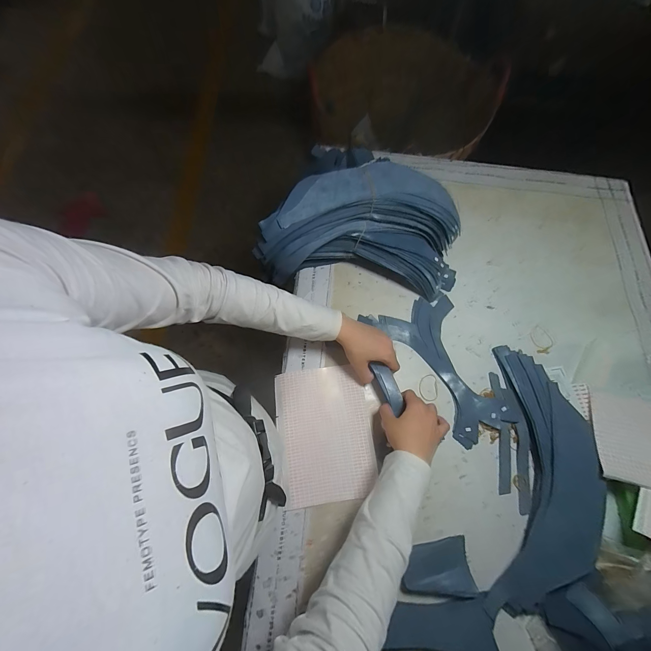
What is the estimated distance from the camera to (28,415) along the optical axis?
14.3 cm

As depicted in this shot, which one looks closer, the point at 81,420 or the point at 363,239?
the point at 81,420

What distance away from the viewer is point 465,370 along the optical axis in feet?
1.726

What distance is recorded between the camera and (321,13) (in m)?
1.483

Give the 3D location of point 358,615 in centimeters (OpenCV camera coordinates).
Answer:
(3.1, 27.1, 27.9)

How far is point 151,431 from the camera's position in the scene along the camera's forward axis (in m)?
0.190

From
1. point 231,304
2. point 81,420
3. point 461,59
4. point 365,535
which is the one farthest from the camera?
point 461,59

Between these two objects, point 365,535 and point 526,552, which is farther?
point 526,552

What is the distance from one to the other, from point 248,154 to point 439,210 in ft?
5.206

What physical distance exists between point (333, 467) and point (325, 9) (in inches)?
83.11

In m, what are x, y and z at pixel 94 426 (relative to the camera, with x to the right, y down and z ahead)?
(-0.127, 0.056, 0.163)

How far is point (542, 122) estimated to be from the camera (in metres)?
1.472

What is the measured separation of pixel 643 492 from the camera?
39.7cm

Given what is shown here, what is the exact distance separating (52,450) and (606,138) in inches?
86.12

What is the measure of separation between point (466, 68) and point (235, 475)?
5.746ft

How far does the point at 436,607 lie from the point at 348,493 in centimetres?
18.0

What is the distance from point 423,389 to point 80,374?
46.7 centimetres

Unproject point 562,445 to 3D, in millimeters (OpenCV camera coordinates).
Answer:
(352, 179, 443)

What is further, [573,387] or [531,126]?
[531,126]

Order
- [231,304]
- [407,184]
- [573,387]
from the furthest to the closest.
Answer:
1. [573,387]
2. [407,184]
3. [231,304]

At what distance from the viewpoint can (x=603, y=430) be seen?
1.505 ft

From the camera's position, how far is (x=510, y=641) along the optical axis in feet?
1.334

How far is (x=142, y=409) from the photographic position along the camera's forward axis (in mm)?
190
